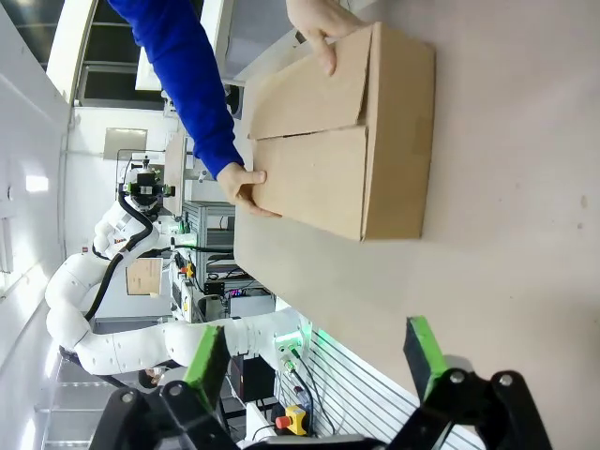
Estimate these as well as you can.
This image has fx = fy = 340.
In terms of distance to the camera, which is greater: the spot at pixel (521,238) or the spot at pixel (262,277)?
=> the spot at pixel (262,277)
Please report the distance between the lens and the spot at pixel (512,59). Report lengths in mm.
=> approx. 277mm
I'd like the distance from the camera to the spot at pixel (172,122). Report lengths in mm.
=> approx. 4926mm
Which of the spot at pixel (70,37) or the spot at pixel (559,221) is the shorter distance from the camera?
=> the spot at pixel (559,221)
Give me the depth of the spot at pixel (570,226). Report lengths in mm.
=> approx. 240mm
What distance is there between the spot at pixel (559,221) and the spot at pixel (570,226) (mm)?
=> approx. 13mm
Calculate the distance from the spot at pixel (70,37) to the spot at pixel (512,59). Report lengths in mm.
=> approx. 5901mm
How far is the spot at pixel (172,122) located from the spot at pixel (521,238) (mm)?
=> approx. 5454mm
